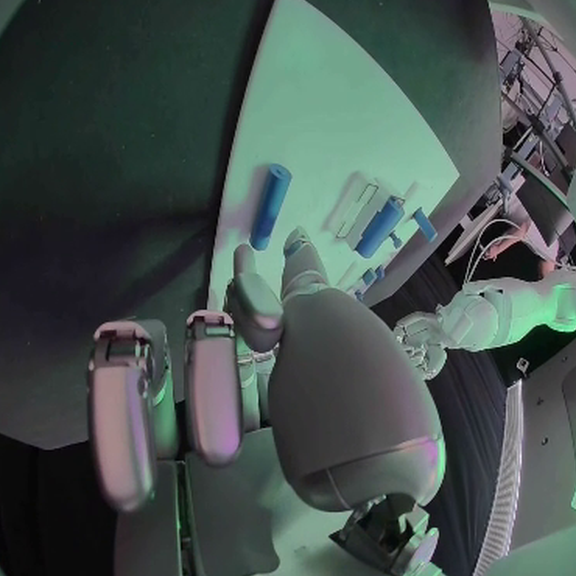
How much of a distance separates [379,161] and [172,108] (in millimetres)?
164

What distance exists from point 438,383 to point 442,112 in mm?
1432

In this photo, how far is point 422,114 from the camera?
146 mm

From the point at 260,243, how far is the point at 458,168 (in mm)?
354

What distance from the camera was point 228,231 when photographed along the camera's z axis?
0.454 ft

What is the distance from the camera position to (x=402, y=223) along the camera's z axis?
0.275 m

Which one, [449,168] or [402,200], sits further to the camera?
[449,168]

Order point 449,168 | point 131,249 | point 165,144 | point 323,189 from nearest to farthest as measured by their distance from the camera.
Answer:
point 165,144
point 131,249
point 323,189
point 449,168

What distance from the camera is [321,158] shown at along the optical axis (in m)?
0.135

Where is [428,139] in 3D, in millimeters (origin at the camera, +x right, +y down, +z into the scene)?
(149, -129, 174)

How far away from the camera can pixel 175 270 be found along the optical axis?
0.466ft

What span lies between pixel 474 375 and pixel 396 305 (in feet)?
3.682

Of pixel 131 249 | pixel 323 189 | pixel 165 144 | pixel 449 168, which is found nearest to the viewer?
pixel 165 144

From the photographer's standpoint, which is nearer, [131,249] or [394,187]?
[131,249]

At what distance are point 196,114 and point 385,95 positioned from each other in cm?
12.6

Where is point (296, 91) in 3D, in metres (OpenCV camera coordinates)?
(0.004, -0.084, 0.094)

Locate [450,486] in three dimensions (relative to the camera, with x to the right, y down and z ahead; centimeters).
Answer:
(98.3, 94.3, 80.1)

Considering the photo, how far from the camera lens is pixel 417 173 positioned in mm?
209

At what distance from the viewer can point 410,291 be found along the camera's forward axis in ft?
4.625

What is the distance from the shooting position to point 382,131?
0.141 m

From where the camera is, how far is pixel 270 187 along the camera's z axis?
0.118 meters

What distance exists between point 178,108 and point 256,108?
3.8 cm

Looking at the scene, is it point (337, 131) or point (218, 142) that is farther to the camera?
point (337, 131)
